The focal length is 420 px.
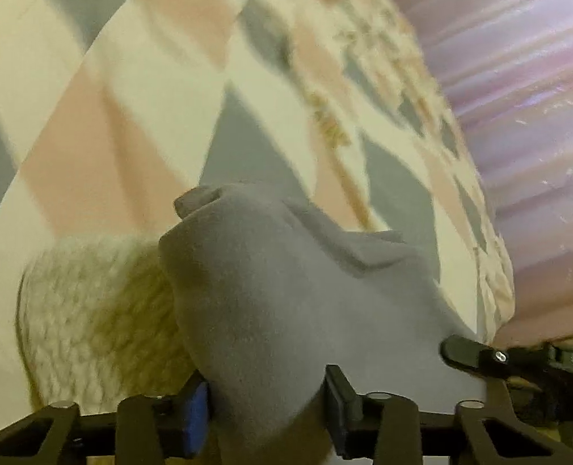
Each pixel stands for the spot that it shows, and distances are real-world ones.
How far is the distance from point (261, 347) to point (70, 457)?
0.229ft

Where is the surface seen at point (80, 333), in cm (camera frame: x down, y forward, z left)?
(3.7, 14.5, 7.8)

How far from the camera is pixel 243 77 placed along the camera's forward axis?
0.303m

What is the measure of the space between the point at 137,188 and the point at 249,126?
11.0 centimetres

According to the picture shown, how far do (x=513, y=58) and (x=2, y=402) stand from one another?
212.1 cm

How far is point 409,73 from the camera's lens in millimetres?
693

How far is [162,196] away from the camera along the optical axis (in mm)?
217

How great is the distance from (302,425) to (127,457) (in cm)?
6.9

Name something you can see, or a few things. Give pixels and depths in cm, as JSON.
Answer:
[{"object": "grey garment", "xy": [275, 295], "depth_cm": 13.5}]

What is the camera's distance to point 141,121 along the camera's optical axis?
221 mm

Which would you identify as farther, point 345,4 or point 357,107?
point 345,4

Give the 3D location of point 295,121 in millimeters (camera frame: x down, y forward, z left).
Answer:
(-90, 336, -7)

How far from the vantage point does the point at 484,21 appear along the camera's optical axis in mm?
1704

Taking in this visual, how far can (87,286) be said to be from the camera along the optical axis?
6.00 inches

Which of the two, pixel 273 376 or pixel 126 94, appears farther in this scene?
pixel 126 94

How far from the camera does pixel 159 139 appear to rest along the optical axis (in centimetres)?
22.7

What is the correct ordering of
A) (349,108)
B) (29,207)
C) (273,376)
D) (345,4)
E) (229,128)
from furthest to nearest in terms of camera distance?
(345,4) → (349,108) → (229,128) → (29,207) → (273,376)

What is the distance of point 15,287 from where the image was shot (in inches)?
5.42
